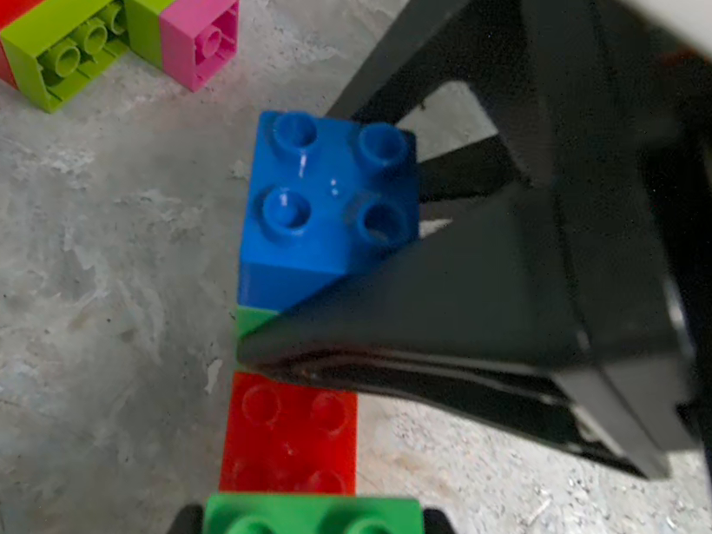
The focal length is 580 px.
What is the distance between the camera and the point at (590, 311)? 7.2 cm
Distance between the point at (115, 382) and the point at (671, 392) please 17.2 cm
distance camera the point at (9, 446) 18.3 cm
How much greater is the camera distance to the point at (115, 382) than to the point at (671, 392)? 12.3 cm
